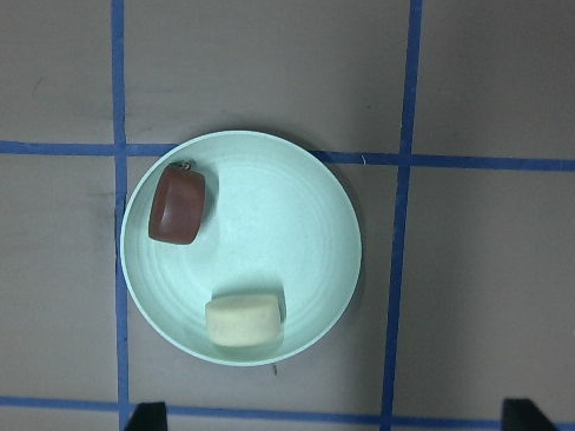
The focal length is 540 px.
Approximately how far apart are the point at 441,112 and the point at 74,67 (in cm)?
31.0

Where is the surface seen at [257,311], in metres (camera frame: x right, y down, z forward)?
(-0.026, 0.082, 0.465)

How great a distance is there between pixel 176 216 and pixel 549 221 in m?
0.314

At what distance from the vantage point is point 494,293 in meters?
0.477

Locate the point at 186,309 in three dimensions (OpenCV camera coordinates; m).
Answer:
(-0.089, 0.083, 0.482)

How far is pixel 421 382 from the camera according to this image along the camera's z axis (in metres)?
0.493

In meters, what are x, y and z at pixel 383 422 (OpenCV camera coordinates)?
(0.088, 0.190, 0.501)

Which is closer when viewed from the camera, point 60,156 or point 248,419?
point 60,156

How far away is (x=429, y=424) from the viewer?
0.500m

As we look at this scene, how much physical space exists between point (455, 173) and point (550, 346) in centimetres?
17.9

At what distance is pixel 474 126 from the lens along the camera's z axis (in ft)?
1.492

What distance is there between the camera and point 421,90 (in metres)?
0.452

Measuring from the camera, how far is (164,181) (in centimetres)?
43.0

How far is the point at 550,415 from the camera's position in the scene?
1.621 ft

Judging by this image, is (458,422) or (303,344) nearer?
(303,344)

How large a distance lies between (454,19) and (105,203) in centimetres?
33.2

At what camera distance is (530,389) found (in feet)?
1.609

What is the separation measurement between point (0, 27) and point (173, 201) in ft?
0.699

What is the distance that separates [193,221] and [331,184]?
116 millimetres

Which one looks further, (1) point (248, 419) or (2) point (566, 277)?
(1) point (248, 419)

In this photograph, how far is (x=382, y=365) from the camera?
0.492 metres
